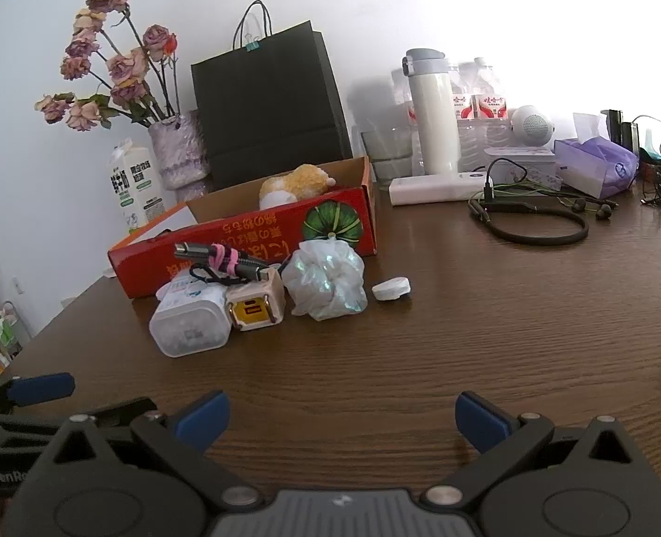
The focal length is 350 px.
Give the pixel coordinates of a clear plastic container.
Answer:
(187, 320)

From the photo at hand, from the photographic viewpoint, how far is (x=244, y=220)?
33.9cm

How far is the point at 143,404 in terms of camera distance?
6.03 inches

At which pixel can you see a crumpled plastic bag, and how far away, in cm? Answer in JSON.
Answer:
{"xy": [325, 277], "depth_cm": 24.3}

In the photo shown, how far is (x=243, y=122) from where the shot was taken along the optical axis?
57.3 cm

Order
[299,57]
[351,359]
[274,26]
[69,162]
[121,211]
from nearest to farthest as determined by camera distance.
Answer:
[351,359]
[299,57]
[274,26]
[121,211]
[69,162]

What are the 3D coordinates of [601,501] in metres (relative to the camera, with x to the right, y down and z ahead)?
(0.049, 0.040, 0.037)

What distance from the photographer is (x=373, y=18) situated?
53.9 centimetres

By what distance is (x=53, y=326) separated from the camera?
0.424m

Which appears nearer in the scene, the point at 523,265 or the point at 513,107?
the point at 523,265

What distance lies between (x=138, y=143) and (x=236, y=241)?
455 millimetres

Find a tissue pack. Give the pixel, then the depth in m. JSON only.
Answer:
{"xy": [594, 166], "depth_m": 0.374}

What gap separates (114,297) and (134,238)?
9.4cm

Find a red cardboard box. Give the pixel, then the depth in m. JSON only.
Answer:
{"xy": [267, 235], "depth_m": 0.345}

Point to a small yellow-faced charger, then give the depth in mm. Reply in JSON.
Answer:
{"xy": [254, 308], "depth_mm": 265}

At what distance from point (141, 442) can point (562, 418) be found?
0.582ft

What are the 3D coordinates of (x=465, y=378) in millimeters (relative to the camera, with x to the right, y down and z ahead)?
(75, 60, 176)

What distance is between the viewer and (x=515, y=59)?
1.682ft

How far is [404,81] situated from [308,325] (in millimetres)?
543

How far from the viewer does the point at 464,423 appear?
0.115 meters

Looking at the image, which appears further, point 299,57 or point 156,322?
point 299,57

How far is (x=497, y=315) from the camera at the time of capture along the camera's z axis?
218 millimetres
